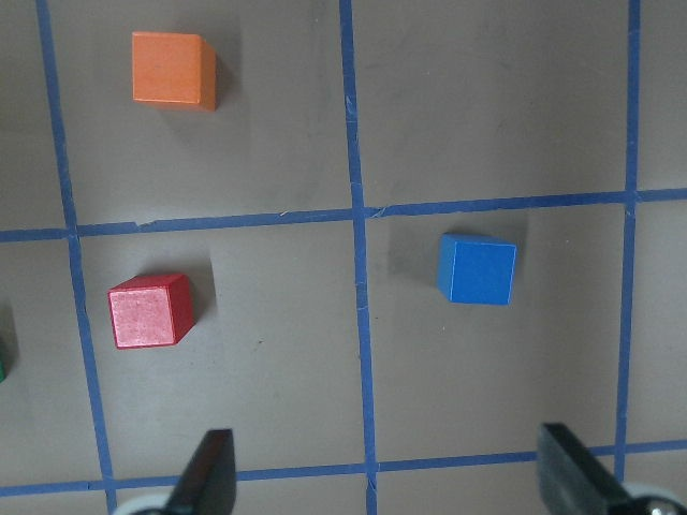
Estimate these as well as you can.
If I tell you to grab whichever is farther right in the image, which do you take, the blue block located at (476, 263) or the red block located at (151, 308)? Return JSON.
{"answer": "the blue block"}

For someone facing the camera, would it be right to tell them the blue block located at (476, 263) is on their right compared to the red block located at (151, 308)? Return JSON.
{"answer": "no"}

